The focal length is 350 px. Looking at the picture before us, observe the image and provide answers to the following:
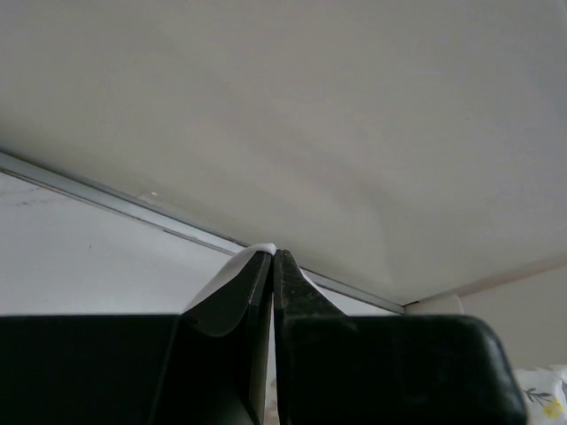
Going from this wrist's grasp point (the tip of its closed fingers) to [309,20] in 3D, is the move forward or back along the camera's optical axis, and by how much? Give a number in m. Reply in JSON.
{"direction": "forward", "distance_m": 0.171}

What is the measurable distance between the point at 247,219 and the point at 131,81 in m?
0.30

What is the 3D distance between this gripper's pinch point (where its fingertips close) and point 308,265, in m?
0.64

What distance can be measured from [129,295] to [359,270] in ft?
1.66

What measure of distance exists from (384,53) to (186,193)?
0.35m

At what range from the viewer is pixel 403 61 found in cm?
35.4

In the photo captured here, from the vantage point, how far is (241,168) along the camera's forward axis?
0.50 m

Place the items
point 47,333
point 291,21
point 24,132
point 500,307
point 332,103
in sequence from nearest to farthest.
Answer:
point 47,333 < point 291,21 < point 332,103 < point 24,132 < point 500,307

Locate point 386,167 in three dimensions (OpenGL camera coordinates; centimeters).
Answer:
(14.5, 7.2, -50.0)

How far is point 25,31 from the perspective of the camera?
33.2 cm

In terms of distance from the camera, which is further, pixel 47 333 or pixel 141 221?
pixel 141 221

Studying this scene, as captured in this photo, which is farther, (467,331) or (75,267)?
(75,267)

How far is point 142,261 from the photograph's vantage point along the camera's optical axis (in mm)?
530

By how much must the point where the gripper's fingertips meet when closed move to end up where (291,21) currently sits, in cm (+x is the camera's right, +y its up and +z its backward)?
(1.1, 19.9, -17.2)

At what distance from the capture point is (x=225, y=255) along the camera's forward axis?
0.65 m

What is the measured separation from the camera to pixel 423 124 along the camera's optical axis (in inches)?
16.90

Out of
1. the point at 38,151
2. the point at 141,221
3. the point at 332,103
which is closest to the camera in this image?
the point at 332,103

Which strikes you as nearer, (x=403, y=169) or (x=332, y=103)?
(x=332, y=103)

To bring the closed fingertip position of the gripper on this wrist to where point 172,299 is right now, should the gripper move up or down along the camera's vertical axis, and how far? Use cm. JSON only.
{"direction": "down", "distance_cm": 11.2}

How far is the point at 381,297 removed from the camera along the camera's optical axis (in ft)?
3.12

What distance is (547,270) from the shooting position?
2.621 feet

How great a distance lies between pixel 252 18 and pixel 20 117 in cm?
31.7

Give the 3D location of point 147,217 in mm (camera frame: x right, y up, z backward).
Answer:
(-226, 0, -565)

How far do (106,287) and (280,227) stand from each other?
30.2 cm

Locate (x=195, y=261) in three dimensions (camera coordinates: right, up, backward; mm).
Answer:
(-156, -76, -595)

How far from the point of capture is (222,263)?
632 mm

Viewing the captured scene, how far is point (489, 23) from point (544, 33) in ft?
0.20
